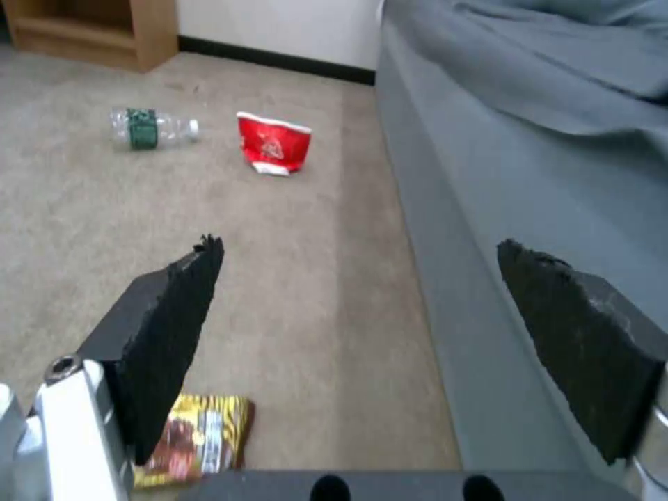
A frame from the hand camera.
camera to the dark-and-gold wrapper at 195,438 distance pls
Estimated at 328 mm.
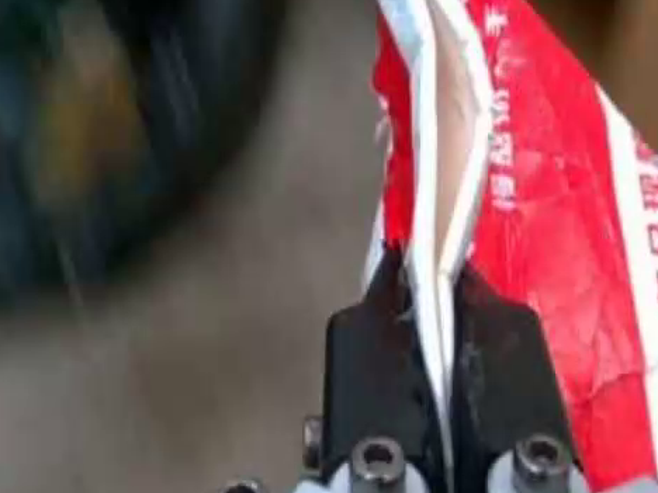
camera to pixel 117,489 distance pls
Estimated at 447 mm.
